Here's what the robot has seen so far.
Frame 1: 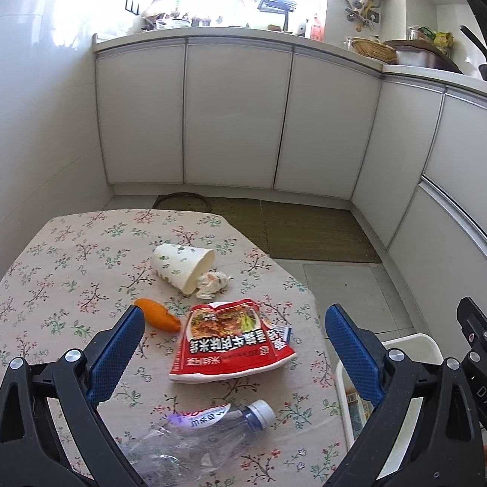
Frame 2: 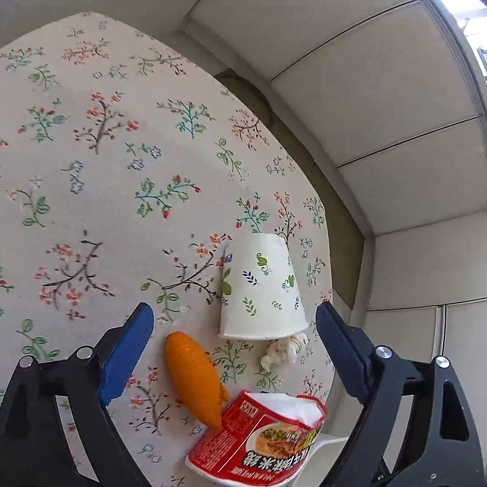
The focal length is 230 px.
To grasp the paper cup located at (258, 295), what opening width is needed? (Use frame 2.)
6.3 cm
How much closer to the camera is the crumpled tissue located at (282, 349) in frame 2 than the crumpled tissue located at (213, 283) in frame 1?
13.5 cm
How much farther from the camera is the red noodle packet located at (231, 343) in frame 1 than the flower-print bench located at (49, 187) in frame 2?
10.8 cm
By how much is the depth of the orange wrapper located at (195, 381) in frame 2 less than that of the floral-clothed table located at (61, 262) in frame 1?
20.5 cm
